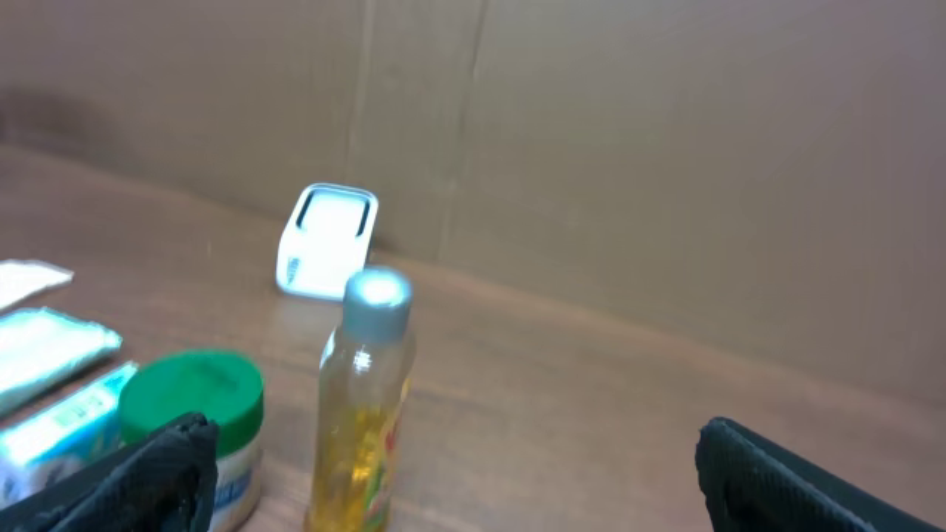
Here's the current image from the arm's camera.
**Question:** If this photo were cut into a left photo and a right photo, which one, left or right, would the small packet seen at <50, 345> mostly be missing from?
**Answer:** right

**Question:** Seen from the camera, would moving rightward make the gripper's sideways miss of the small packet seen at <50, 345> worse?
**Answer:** yes

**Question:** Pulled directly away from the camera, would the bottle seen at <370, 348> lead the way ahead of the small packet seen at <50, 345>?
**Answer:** no

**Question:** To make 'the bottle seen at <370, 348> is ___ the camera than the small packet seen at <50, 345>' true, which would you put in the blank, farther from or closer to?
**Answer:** closer to

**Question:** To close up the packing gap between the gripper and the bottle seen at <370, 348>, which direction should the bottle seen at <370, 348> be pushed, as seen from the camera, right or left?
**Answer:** right

